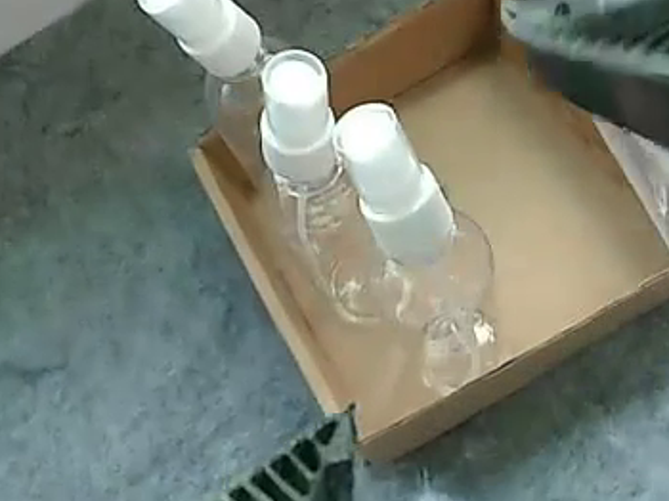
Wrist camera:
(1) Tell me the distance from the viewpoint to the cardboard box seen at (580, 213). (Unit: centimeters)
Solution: It's about 35.3 cm away.
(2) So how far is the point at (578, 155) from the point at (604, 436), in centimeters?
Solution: approx 12.1 cm
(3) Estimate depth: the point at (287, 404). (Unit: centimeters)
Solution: Approximately 35.2 cm.
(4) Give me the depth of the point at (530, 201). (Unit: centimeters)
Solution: Close to 36.2 cm.
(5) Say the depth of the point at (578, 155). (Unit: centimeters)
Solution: Maybe 36.5 cm.
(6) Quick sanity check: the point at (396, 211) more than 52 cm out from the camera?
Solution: no
